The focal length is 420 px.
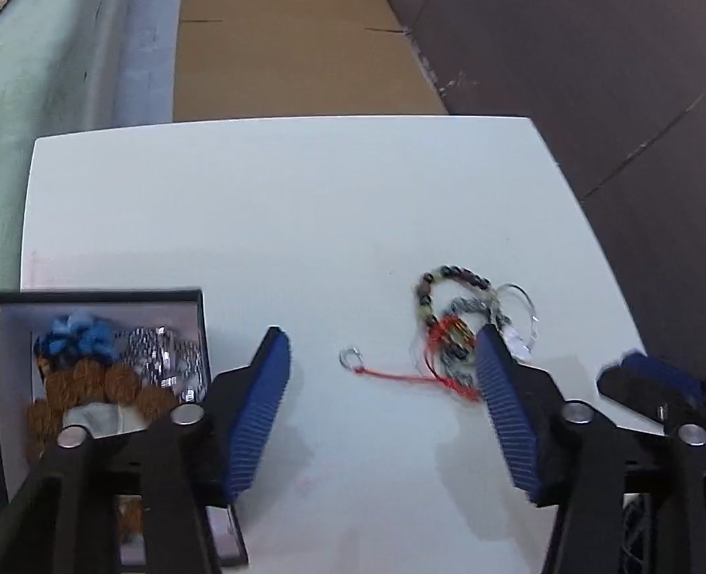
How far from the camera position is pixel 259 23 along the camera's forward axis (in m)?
0.95

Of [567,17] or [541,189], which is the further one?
[567,17]

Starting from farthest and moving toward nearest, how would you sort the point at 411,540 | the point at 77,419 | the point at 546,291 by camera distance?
the point at 546,291 → the point at 411,540 → the point at 77,419

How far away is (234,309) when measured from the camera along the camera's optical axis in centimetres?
22.6

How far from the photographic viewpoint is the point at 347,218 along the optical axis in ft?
0.89

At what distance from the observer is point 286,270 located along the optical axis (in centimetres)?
24.5

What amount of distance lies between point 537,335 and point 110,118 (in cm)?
69.6

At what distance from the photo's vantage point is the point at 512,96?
2.652 ft

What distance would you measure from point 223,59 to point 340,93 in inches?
12.16

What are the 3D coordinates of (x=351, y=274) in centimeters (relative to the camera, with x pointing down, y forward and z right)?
(-0.8, 25.7, -0.1)

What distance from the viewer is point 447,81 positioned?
996 millimetres

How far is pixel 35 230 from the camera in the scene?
196 mm

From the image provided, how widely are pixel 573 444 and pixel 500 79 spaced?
3.139 feet

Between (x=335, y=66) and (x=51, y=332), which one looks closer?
(x=51, y=332)

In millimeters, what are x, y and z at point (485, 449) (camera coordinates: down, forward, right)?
(105, 239, 81)

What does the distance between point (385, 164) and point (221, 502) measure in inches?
10.59

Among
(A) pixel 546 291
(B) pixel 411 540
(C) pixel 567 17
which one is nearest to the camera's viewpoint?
(B) pixel 411 540

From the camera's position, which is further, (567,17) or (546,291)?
(567,17)

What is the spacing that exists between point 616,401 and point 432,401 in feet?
0.36

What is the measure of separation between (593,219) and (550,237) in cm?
47.7

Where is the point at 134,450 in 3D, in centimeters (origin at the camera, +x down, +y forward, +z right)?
(3.6, 7.5, -4.7)

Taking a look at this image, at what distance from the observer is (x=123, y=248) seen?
215mm

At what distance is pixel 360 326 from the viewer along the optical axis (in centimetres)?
24.7
